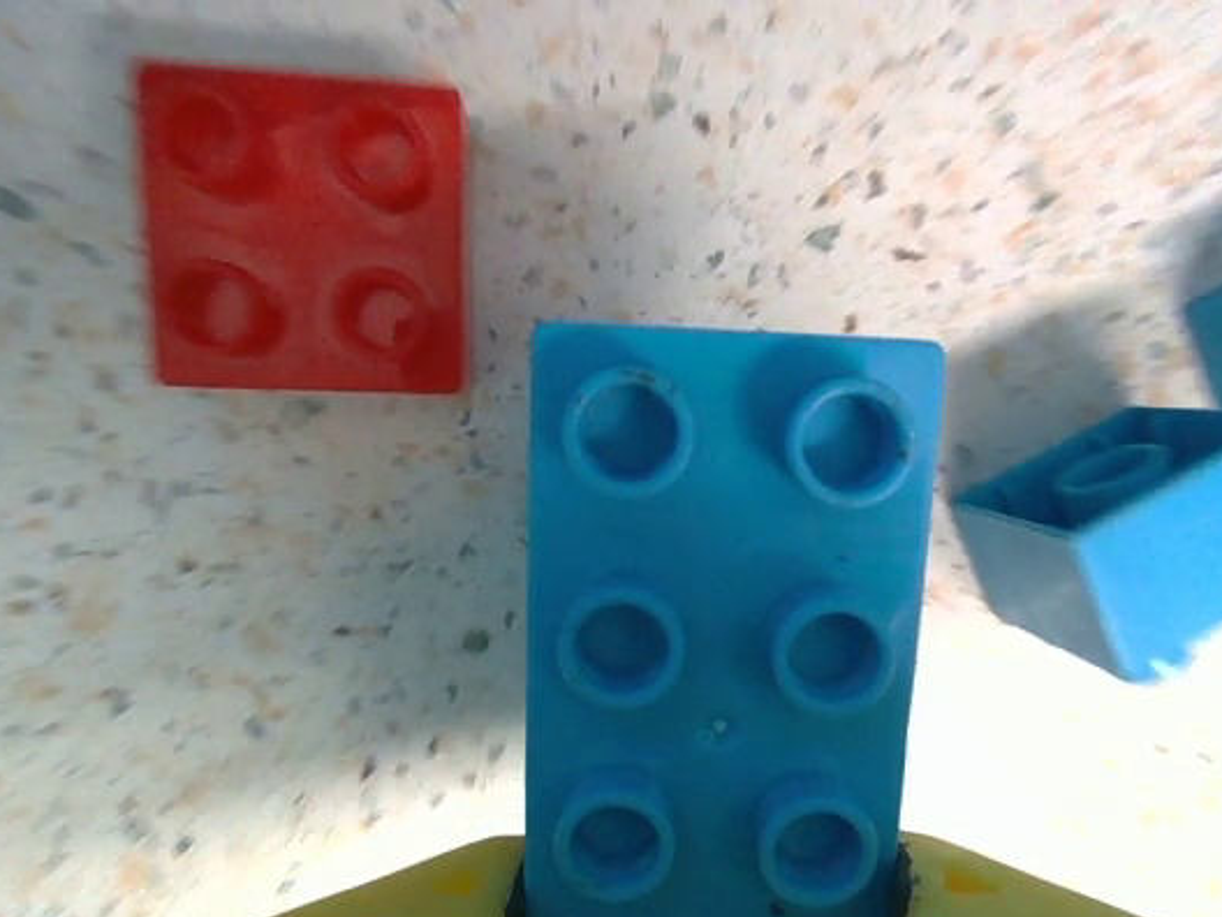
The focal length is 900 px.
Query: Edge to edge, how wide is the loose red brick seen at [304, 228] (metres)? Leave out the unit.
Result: 0.032
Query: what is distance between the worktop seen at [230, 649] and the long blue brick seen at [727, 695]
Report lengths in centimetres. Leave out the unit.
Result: 7.7
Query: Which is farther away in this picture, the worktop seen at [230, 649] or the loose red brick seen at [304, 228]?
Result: worktop
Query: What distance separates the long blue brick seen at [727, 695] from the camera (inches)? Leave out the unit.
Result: 2.8
